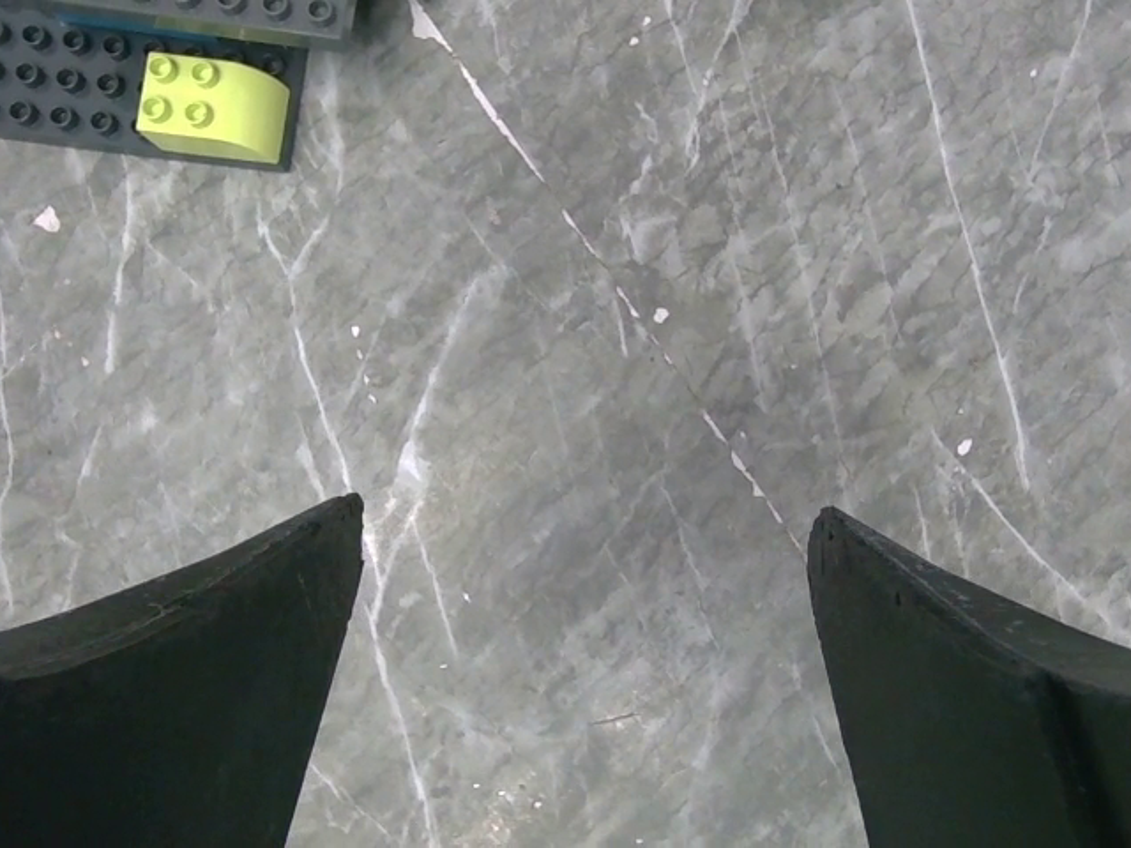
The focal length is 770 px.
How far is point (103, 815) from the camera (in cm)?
7.4
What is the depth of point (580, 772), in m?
0.31
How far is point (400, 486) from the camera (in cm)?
31.6
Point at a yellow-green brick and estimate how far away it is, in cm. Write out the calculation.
Position in the image: (212, 105)
Opposite edges: (207, 157), (219, 60)
Span in the image = sqrt((219 - 207)^2 + (157 - 60)^2) = 98 px
Physical span ≈ 3.6 cm
Distance = focal length * physical span / span in the image = 770 * 3.6 / 98 = 28.3 cm
